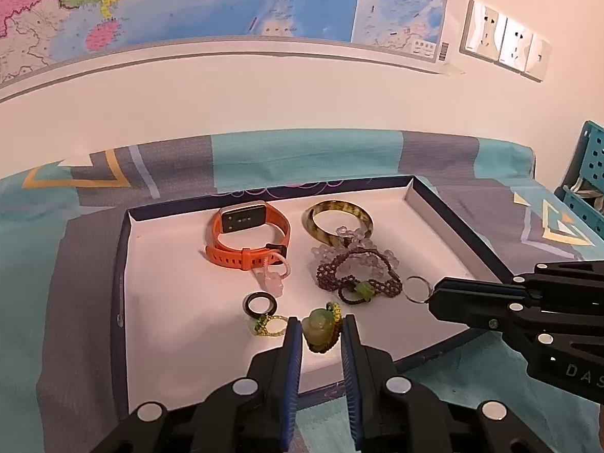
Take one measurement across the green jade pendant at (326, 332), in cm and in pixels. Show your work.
Actual span ≈ 1.7 cm
Opposite edges: (315, 309), (333, 346)
Span in the image = √((333 - 315)² + (346 - 309)²) = 41 px
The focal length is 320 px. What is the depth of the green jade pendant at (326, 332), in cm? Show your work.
Depth = focal length · actual span / span in the image = 320 · 1.7 / 41 = 13.3 cm
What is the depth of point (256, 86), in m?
0.310
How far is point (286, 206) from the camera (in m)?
0.289
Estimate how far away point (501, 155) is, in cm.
49.9
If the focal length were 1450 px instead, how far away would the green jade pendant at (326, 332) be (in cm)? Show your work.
Depth = focal length · actual span / span in the image = 1450 · 1.7 / 41 = 60.1 cm
